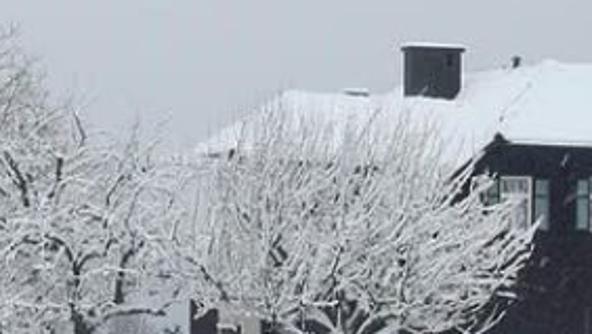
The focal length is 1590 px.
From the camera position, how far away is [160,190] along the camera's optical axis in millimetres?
36718

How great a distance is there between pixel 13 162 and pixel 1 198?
932 mm

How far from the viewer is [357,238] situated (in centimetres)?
3541

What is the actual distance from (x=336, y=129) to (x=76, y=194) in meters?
6.87

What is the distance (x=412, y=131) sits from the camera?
3806 centimetres

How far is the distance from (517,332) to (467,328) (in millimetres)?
1644

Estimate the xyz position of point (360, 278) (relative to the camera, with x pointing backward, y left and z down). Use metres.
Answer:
(-35.47, -1.43, 2.49)

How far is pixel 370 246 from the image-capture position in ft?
117

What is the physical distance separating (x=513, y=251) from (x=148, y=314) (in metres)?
8.74

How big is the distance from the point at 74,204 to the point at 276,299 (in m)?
4.97

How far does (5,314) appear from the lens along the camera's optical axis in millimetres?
34894

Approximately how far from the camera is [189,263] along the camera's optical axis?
36.3 meters

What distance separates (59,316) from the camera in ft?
118

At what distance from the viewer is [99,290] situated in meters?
36.4

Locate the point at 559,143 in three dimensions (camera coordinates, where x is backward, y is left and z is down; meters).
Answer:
(-40.50, -6.75, -0.60)

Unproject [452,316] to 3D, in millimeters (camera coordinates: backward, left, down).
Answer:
(-37361, -3696, 3522)

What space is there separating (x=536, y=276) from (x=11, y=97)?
14873mm

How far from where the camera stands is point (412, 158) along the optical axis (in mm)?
37069
